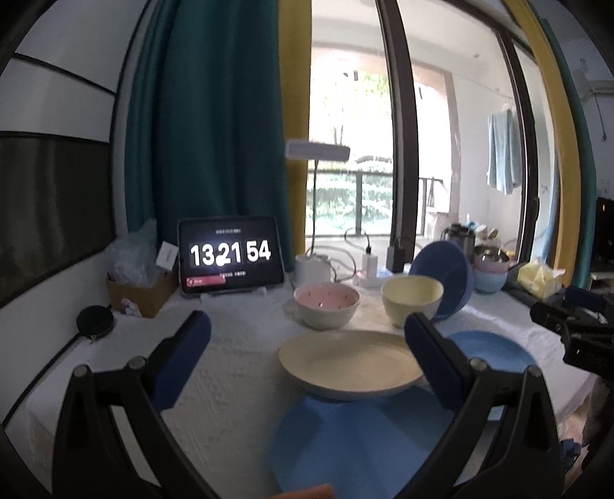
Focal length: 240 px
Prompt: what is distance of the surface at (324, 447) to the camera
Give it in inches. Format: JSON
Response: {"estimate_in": 6.5}

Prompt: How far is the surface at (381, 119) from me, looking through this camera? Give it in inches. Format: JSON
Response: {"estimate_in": 75.1}

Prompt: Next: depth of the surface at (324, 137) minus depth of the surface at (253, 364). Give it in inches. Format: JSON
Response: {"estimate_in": 64.4}

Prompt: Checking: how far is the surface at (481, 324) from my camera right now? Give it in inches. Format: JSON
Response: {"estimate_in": 13.8}

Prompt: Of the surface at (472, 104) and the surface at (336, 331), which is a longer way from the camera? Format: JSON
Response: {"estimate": "surface at (472, 104)"}

